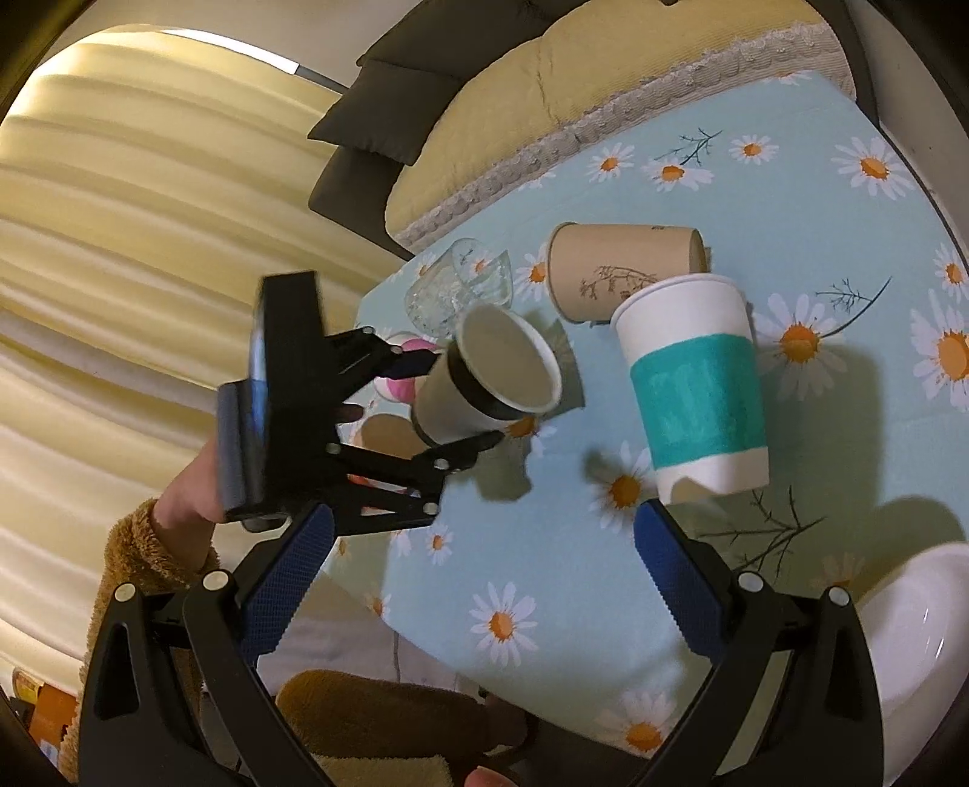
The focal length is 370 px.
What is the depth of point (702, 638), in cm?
6.1
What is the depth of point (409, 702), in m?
0.414
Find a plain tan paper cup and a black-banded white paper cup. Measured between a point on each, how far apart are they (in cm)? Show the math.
Plain tan paper cup: pixel (597, 263), depth ≈ 19.5 cm
Black-banded white paper cup: pixel (499, 373), depth ≈ 21.1 cm
Gap across the image ≈ 8.4 cm
Depth gap = 21.1 - 19.5 = 1.6 cm
Total distance = √(gap across the image² + depth gap²) = √(8.4² + 1.6²) = 8.6 cm
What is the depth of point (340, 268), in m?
1.110
